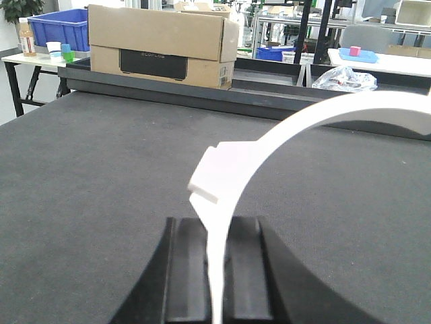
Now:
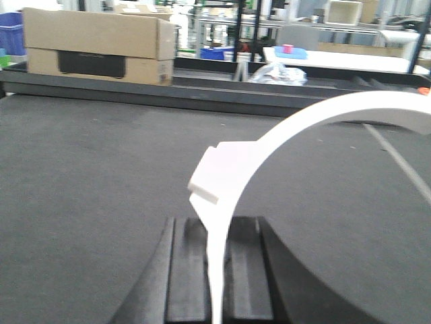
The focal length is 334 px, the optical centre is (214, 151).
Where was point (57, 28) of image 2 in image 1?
[121, 26]
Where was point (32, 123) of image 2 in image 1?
[91, 123]
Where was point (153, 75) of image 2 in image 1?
[214, 77]
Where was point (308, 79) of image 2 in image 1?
[378, 85]
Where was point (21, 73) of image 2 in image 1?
[84, 70]
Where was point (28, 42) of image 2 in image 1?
[91, 40]
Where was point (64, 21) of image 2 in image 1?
[129, 20]
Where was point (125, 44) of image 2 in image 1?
[188, 45]
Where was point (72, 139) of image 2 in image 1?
[129, 143]
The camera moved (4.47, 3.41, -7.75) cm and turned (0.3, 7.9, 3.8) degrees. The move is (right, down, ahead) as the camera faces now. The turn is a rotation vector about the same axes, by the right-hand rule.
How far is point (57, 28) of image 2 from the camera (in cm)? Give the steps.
Same point in image 1: (121, 26)
Lens distortion: small
Without the rotation = (121, 26) rotated by (-0.3, -7.9, -3.8) degrees = (61, 30)
Shift in x = 61 - 57 = 4 px, too small to triangulate
Depth ≈ 112.2 cm
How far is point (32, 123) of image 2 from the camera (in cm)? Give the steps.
Same point in image 1: (91, 123)
Lens distortion: small
Without the rotation = (91, 123) rotated by (-0.3, -7.9, -3.8) degrees = (34, 133)
Shift in y = 133 - 123 = 10 px
Pixels from centre = 133 - 151 = -18 px
Depth = (focal length × move down - pixels from centre × move ahead) / shift = (334 × 3.41 - (-18) × (-7.75)) / 10 = (1138.94 - 139.5) / 10 = 999.44 / 10 = 99.9 cm
